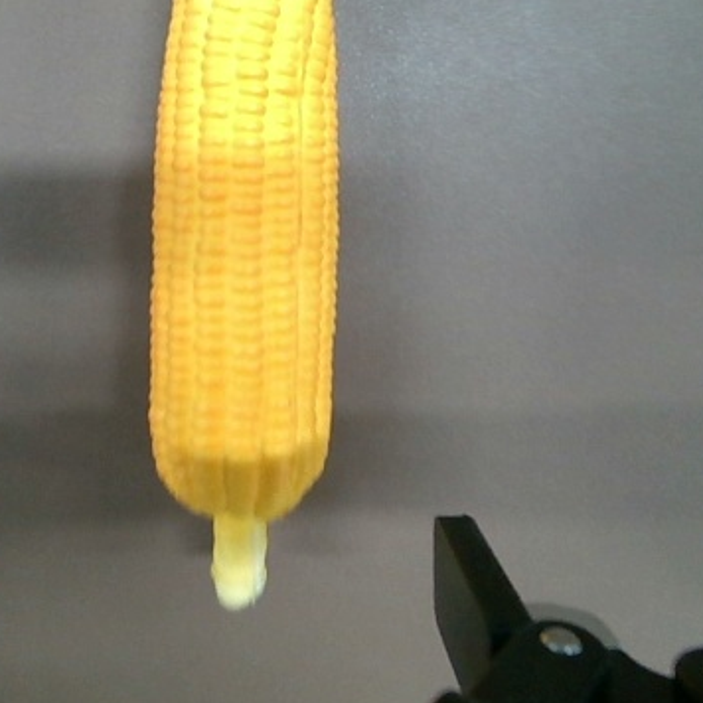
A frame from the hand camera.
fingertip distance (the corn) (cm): 7
